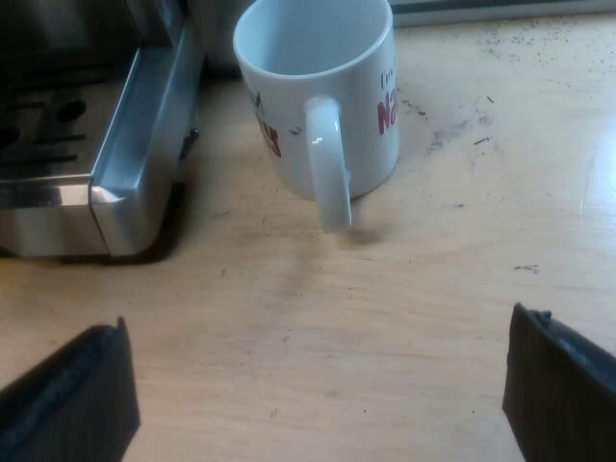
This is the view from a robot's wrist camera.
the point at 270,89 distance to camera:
290 millimetres
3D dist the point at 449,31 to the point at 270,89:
195 millimetres
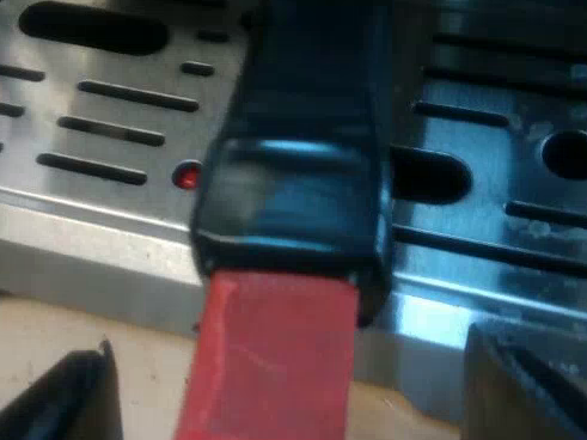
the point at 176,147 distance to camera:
233 millimetres
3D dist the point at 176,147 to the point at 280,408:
154 millimetres
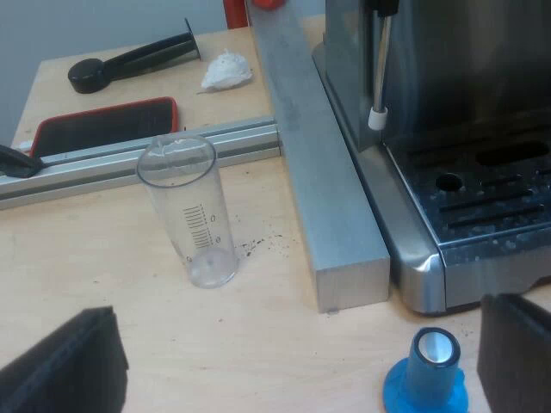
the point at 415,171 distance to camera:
391 millimetres
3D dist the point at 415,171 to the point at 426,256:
81 millimetres
